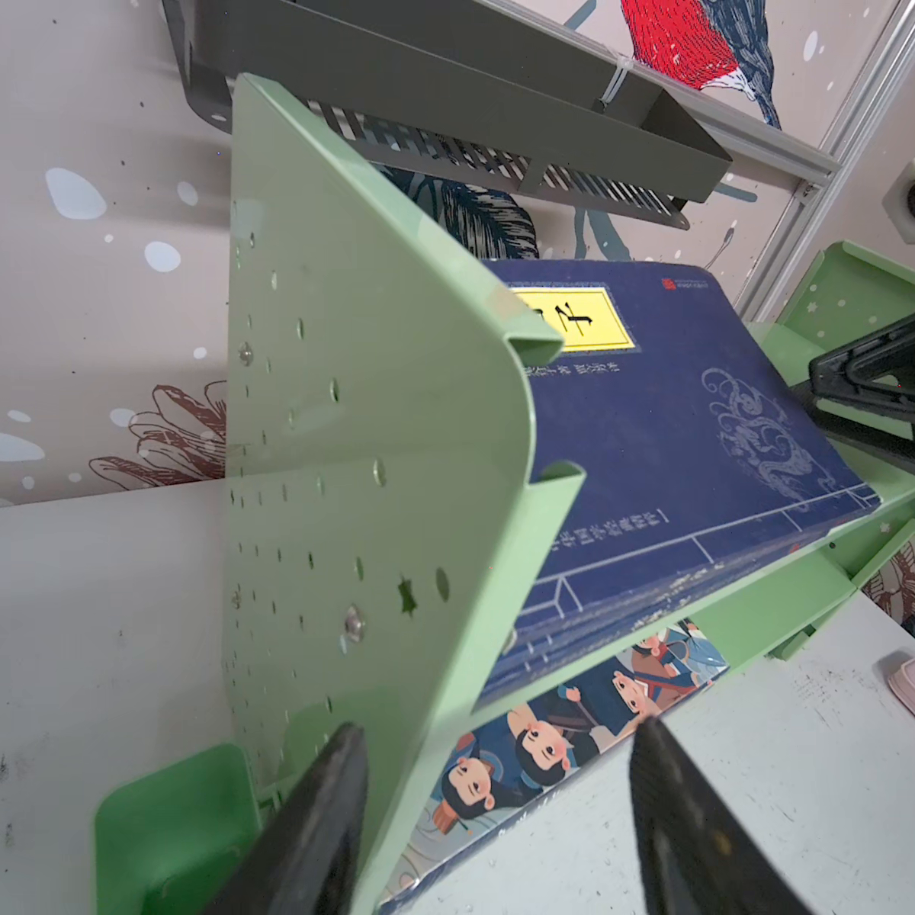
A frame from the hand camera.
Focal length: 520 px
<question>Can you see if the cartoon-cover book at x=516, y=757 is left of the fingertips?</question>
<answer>no</answer>
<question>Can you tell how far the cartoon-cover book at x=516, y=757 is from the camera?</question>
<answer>9.5 inches</answer>
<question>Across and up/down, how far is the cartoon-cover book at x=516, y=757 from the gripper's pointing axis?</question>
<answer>right 0.5 inches / down 5.6 inches</answer>
